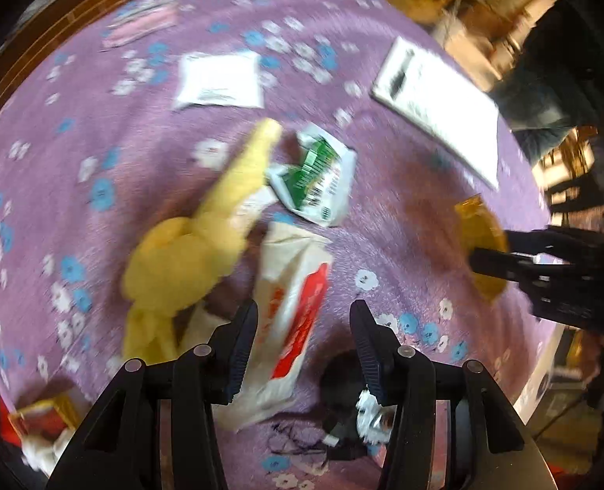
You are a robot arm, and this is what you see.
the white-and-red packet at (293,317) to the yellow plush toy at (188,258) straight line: 6.6 centimetres
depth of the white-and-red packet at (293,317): 13.1 centimetres
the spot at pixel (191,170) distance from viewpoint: 15.5 centimetres
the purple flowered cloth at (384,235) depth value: 18.3 centimetres
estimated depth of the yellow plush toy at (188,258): 11.6 centimetres
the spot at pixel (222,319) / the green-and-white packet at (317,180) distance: 11.2 centimetres
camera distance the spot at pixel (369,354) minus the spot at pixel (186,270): -3.4 centimetres
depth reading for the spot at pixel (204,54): 16.4 centimetres
